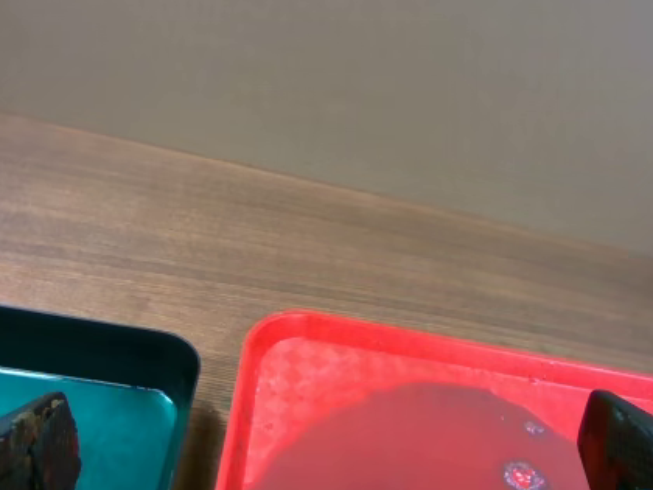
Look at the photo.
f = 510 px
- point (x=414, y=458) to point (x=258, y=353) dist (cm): 11.8
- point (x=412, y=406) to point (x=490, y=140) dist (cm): 37.6
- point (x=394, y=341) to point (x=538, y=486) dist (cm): 13.1
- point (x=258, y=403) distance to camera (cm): 31.0
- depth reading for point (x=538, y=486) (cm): 30.7
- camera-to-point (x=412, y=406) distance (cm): 33.8
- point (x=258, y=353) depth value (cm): 33.9
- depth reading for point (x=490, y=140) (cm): 60.0
